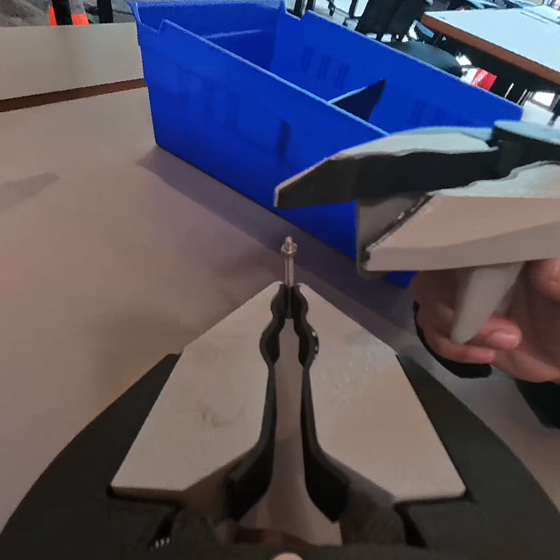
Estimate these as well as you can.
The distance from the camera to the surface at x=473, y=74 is 328 cm.
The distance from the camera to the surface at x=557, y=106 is 148 cm.
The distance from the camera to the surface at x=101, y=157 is 33 cm.
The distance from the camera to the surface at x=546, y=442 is 22 cm.
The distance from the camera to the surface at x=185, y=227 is 29 cm.
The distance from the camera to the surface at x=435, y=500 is 6 cm.
